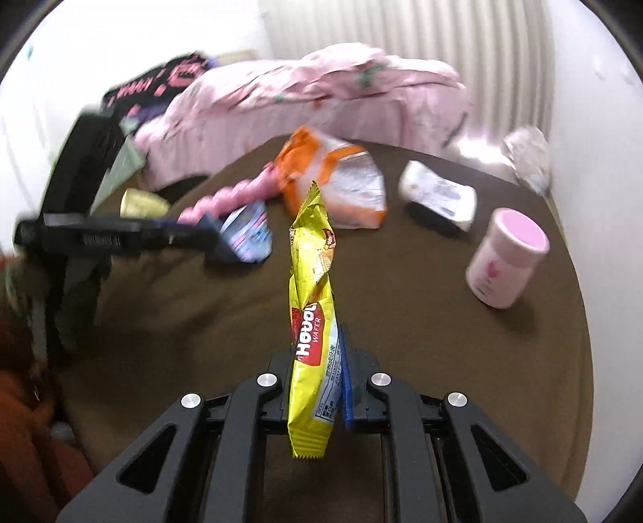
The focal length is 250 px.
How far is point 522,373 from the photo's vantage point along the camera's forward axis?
4.94 inches

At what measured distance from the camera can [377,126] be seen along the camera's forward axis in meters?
0.444

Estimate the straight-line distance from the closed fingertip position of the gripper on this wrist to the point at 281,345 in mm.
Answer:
45

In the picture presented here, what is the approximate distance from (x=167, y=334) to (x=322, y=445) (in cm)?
15.8

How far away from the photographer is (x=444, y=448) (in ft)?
0.172

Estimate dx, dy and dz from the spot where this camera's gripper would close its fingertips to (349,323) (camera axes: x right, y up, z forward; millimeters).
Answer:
(18, -1, 41)

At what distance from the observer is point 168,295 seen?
0.194 meters

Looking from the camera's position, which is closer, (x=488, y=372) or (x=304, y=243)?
(x=304, y=243)

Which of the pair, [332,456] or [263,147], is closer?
[332,456]

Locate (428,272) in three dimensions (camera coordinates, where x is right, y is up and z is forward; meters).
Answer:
(0.090, -0.002, 0.198)

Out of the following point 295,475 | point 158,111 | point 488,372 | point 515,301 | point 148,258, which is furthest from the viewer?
point 158,111

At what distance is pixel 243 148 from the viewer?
69.9cm

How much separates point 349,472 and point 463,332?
0.122m

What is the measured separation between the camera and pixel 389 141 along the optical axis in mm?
461

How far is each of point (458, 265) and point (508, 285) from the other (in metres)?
0.056

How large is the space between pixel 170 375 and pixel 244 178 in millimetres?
281

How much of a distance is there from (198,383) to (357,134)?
0.510 meters

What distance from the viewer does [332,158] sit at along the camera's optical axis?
0.294 metres

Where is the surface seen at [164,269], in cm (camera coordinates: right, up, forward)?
(-16.0, 0.0, 21.6)

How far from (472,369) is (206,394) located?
178mm

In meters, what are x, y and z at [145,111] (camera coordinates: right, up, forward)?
(-1.345, 1.207, 1.240)

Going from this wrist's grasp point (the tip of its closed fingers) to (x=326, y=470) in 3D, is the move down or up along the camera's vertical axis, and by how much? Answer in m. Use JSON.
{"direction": "down", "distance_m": 0.073}

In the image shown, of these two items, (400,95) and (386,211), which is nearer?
(386,211)

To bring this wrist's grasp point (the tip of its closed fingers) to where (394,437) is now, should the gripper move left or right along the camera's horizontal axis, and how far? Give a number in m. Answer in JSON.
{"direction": "right", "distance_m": 0.017}

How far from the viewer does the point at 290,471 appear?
0.103m

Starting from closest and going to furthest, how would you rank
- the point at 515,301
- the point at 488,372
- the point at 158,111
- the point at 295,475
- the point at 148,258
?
1. the point at 295,475
2. the point at 488,372
3. the point at 515,301
4. the point at 148,258
5. the point at 158,111

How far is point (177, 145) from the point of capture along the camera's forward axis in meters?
0.926
